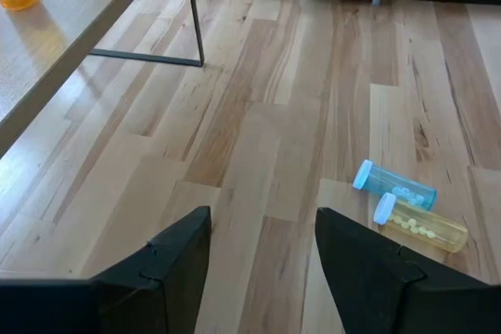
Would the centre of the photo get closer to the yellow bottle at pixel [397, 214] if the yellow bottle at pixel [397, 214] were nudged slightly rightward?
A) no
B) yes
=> A
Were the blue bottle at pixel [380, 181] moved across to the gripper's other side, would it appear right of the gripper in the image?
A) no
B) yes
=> A
